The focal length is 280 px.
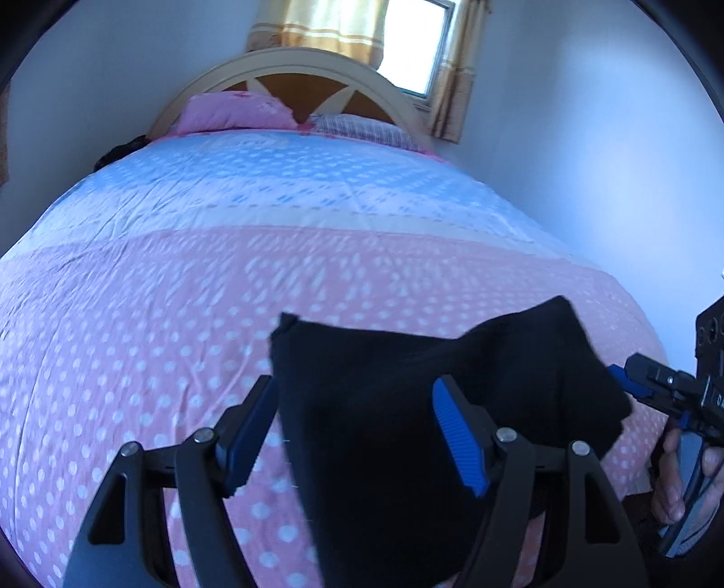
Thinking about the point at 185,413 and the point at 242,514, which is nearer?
the point at 242,514

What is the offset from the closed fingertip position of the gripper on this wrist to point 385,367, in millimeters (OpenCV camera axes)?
(21, 4, 48)

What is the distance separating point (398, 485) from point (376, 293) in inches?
7.76

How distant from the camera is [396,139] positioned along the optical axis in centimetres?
134.3

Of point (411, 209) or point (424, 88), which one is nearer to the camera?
point (411, 209)

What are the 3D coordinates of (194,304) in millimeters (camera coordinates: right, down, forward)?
(-147, -4, 226)

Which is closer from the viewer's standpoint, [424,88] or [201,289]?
[201,289]

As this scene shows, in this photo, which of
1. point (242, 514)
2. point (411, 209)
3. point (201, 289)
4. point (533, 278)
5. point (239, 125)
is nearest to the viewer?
point (242, 514)

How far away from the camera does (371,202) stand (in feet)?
1.639

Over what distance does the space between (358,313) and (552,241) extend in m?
0.739

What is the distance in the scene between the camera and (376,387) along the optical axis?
159mm

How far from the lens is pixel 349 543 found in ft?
0.330

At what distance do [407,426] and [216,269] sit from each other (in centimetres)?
24.3

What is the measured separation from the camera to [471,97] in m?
1.484

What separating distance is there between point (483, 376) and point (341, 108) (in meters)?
1.830

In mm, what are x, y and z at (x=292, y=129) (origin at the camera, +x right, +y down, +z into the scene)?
(-302, -875, 1127)

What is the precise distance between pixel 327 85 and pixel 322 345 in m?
1.798

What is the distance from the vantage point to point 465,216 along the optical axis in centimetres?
56.9

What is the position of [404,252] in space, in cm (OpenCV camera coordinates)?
(6.9, -7.7, 37.0)

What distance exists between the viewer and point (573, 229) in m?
1.245

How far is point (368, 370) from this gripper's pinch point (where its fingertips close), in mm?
46

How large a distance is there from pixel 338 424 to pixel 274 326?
4.53 inches

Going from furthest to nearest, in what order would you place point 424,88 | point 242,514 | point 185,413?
point 424,88
point 185,413
point 242,514

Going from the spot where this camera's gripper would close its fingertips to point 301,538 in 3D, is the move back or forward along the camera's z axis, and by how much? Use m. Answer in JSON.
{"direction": "back", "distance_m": 0.020}

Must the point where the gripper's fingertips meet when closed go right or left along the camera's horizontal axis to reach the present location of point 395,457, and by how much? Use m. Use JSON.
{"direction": "right", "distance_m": 0.023}

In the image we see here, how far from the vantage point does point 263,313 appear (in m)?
0.237

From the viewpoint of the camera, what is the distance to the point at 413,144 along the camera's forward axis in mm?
1388
